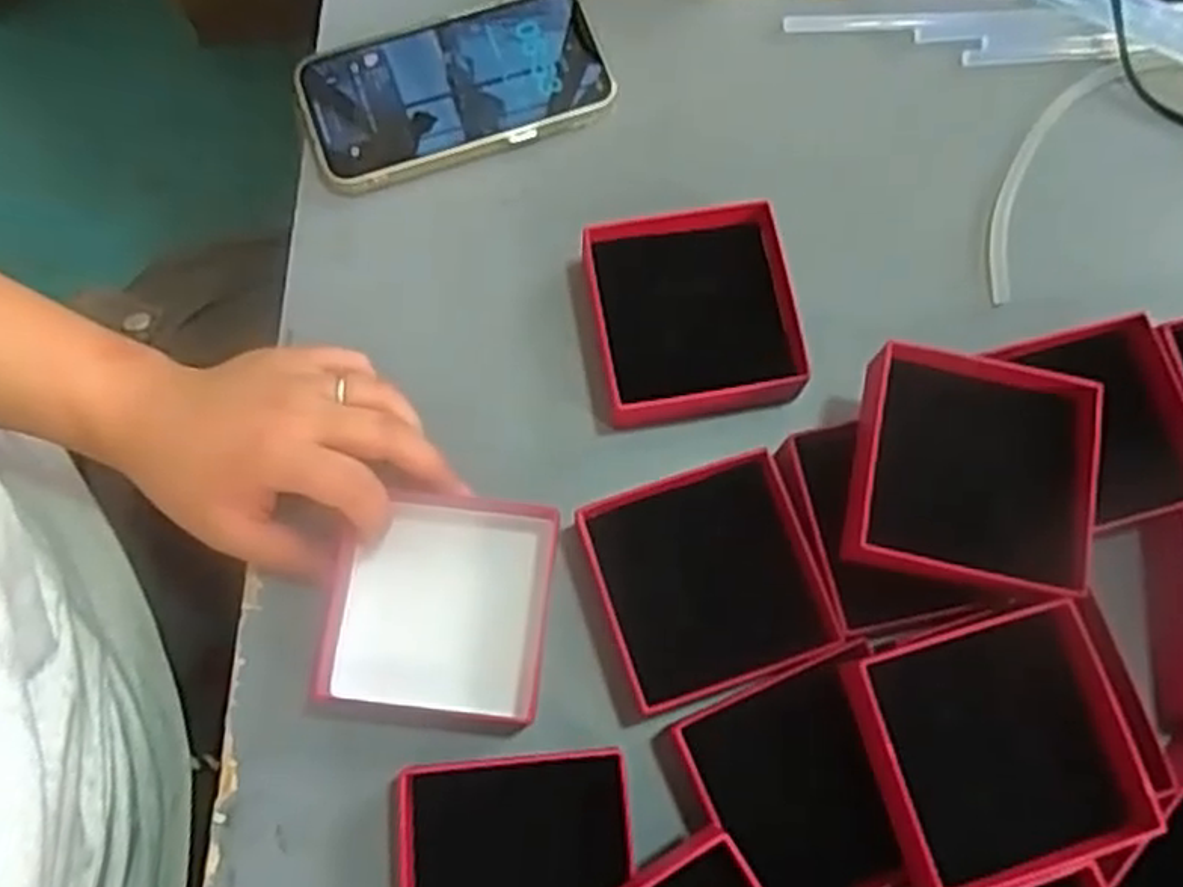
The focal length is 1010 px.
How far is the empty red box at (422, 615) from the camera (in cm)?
43.3
